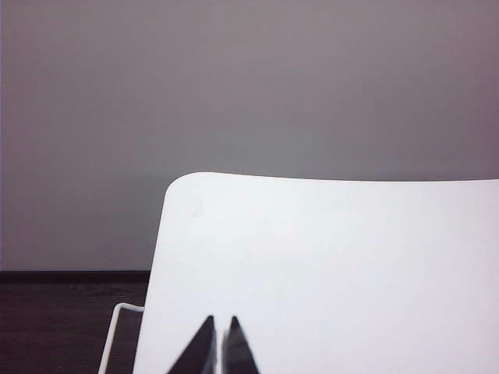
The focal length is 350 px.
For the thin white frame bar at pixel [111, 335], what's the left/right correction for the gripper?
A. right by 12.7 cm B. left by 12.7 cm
B
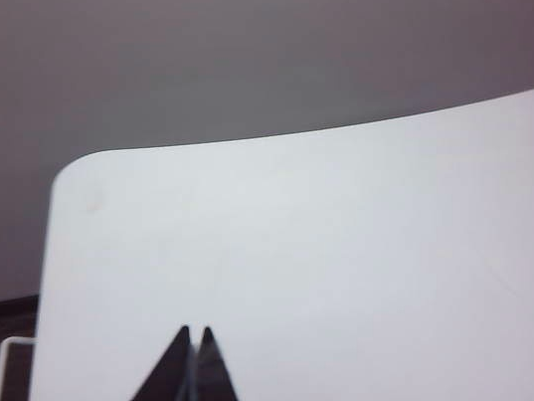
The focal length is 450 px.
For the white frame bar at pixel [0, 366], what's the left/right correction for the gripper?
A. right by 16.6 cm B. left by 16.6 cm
B
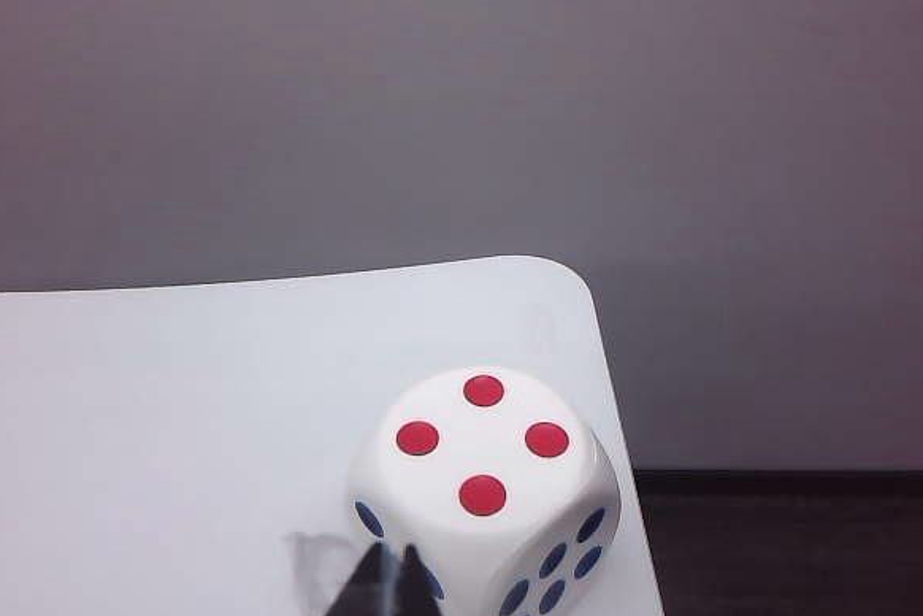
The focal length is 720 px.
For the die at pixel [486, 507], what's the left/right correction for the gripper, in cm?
Right by 1.6 cm.
